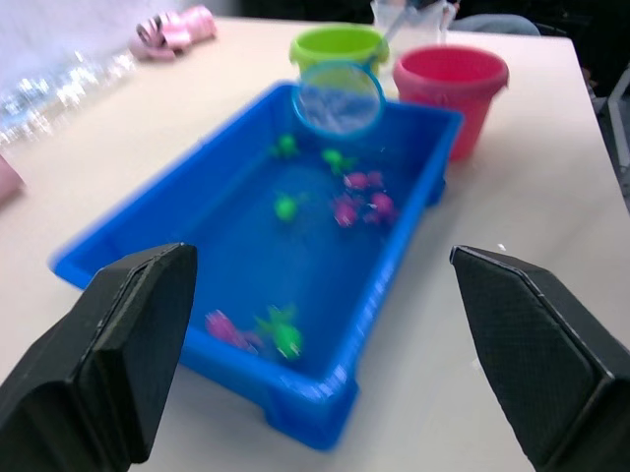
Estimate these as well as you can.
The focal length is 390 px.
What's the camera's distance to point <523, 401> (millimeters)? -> Somewhere near 72 millimeters.
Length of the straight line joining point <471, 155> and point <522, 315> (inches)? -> 15 inches or so.
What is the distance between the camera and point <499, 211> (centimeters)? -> It's roughly 35 centimeters from the lens.
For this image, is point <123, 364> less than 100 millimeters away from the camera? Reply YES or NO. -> YES
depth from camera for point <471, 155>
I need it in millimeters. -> About 410 millimeters.
